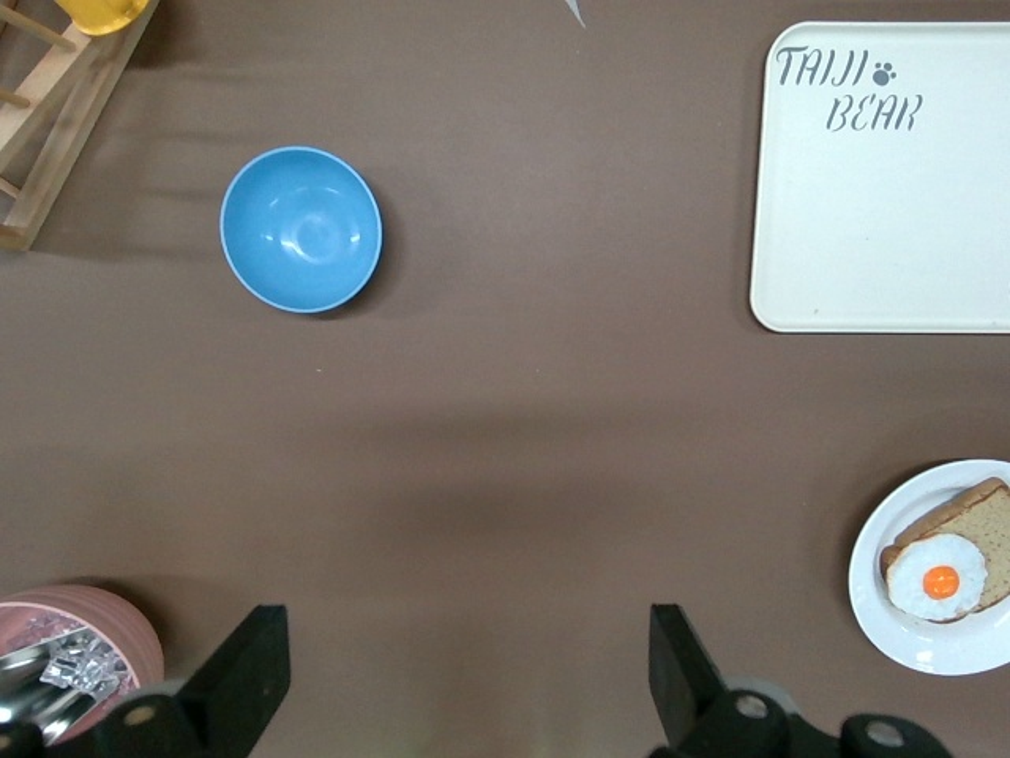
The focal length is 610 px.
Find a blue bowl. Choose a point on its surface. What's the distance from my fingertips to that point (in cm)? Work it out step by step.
Where the fingertips would meet: at (471, 617), depth ≈ 16.4 cm
Blue bowl: at (300, 213), depth ≈ 53.9 cm
Ahead = object depth - fingertip depth = 53.9 - 16.4 = 37.5 cm
Right of the fingertips ≈ -17.5 cm
Down from the fingertips ≈ -21.4 cm
Total distance = √(ahead² + right² + down²) = √(37.5² + (-17.5)² + (-21.4)²) = 46.6 cm
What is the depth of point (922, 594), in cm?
58.7
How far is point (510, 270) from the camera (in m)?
0.56
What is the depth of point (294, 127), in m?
0.54
